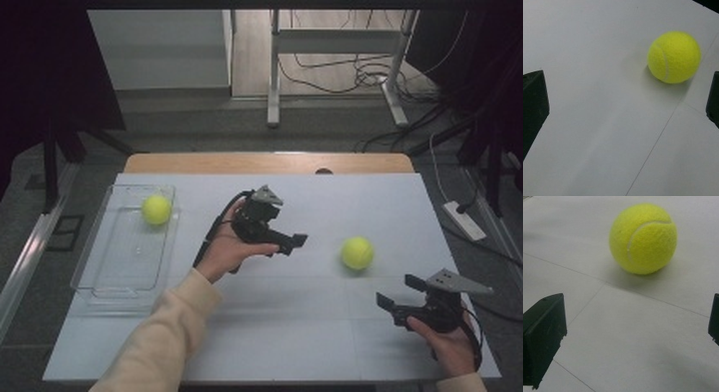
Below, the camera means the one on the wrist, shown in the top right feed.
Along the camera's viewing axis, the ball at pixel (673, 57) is 9 inches out.
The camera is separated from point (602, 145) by 8 inches.
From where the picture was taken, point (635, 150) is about 8 inches away.
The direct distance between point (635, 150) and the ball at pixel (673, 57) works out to 5 inches.
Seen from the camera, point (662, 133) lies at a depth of 9 inches.
